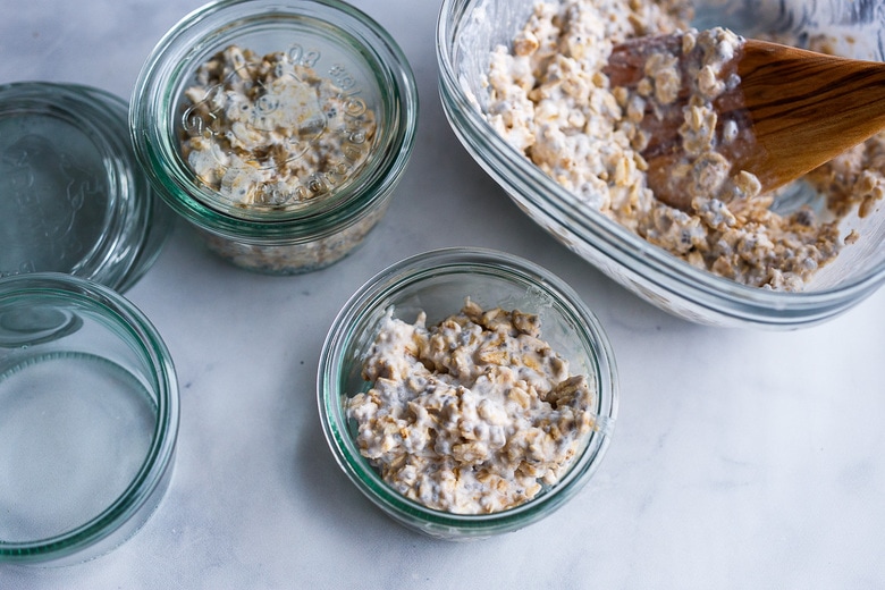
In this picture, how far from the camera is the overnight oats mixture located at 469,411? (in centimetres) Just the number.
47.2

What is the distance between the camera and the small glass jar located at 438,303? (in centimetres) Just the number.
52.8

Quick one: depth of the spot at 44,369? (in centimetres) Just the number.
52.8

